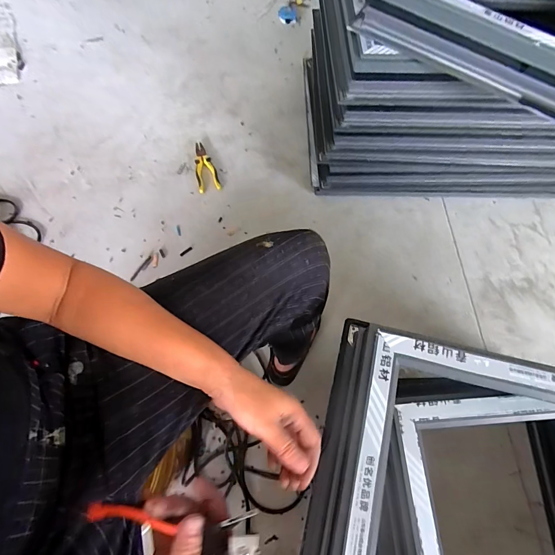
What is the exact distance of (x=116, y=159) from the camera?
1.145m

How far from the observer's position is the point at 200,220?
1069 mm

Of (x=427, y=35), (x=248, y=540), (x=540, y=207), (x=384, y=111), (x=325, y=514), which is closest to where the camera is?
(x=248, y=540)

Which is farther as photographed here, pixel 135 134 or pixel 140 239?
pixel 135 134

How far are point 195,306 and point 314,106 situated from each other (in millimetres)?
893

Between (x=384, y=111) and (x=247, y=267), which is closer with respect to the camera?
(x=247, y=267)

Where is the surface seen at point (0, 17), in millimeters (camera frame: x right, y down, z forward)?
(-940, -873, 1278)

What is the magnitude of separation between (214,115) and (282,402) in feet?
3.771

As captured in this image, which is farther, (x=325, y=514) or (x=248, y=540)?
(x=325, y=514)

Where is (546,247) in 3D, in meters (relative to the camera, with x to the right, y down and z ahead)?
(0.874, -0.093, 1.074)

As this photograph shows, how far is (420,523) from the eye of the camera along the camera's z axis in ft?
1.389

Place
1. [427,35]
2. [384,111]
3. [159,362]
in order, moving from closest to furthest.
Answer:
[159,362] → [427,35] → [384,111]

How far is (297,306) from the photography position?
47.5cm

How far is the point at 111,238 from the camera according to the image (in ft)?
3.335

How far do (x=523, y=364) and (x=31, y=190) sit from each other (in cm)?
129.1

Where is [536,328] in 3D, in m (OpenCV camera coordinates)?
(0.755, 0.154, 0.940)

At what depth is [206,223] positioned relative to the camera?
106.9 cm

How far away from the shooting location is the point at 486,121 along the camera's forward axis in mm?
840

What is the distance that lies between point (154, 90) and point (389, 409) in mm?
1321

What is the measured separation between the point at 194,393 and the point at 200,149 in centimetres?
93.8

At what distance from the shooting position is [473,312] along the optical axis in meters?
0.976

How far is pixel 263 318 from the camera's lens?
440 millimetres

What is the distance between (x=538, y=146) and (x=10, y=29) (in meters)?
1.703
